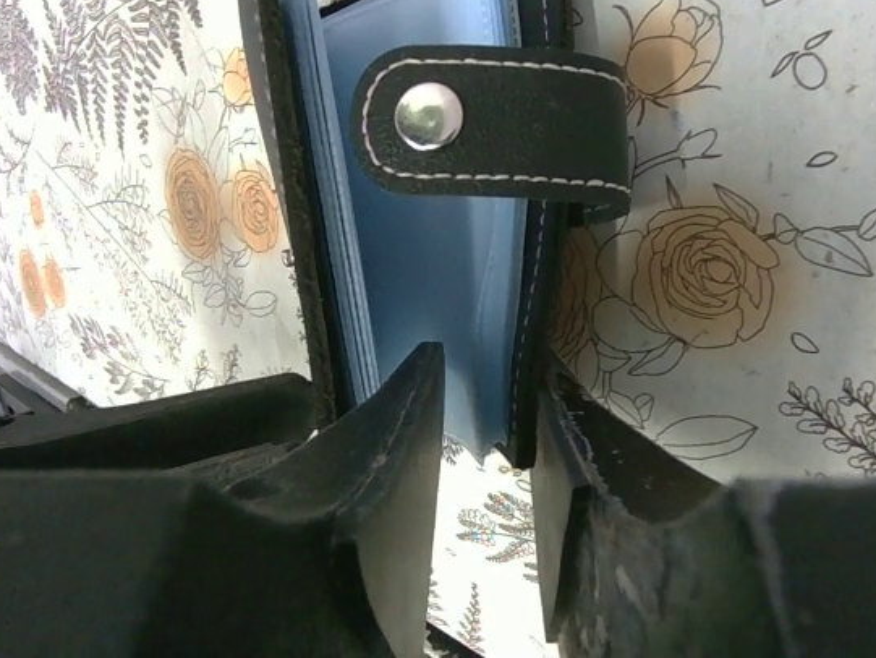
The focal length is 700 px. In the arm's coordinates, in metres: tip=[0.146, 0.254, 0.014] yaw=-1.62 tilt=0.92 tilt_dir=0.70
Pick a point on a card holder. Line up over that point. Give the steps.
Card holder: at (441, 122)
Going straight down, the gripper lands at: (517, 350)
Gap right in the image ~ 0.017 m (as if seen from straight overhead; perspective puts the point's pixel left of the landing spot)
Gap up in the image ~ 0.051 m
Image right, in the arm's axes = (cos(yaw), sin(yaw)) = (cos(-1.62), sin(-1.62)) = (-0.049, -0.999)
Image up, in the arm's axes = (-sin(yaw), cos(yaw)) = (0.999, -0.049)
Move = gap right * image right + gap up * image up = 0.017 * (-0.049, -0.999) + 0.051 * (0.999, -0.049) = (0.050, -0.019) m
New position = tip + move = (0.146, 0.254) + (0.050, -0.019) = (0.196, 0.235) m
Length of the move = sqrt(0.050**2 + (-0.019)**2) = 0.053 m
Lined up to begin with (within 0.02 m)? 0.053 >= 0.02, so no
